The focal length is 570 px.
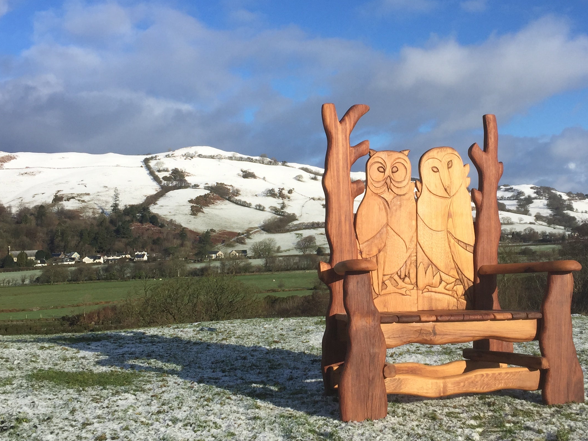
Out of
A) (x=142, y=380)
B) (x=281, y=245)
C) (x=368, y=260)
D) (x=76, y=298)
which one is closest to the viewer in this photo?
(x=368, y=260)

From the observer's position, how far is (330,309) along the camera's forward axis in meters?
5.66

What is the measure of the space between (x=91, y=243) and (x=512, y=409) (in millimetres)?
69519

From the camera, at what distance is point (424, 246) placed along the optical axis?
5.73 m

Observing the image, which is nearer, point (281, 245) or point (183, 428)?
point (183, 428)

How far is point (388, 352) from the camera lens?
30.9 ft

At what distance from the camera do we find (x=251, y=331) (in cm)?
1172

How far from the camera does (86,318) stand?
2631cm

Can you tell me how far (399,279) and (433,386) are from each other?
1145 millimetres

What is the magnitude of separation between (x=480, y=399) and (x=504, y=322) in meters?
0.98

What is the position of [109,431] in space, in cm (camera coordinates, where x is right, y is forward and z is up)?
(-147, 496, -170)

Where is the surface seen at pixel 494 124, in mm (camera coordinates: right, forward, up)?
(2218, 6036, 1052)

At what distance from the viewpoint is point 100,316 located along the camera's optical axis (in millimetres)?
26584

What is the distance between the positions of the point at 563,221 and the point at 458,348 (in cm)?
6095

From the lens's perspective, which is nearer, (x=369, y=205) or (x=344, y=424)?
(x=344, y=424)

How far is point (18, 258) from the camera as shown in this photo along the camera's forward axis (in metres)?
65.5

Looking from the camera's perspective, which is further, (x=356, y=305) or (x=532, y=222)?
(x=532, y=222)

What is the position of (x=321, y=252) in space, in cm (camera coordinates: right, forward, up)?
(262, 5199, -289)

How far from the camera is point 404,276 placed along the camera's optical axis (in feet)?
18.6

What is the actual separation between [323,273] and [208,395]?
1837 mm

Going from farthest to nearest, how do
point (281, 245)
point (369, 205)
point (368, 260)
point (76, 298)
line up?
point (281, 245) > point (76, 298) > point (369, 205) > point (368, 260)

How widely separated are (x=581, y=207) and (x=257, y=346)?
3047 inches

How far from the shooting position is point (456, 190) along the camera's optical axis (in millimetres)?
5883
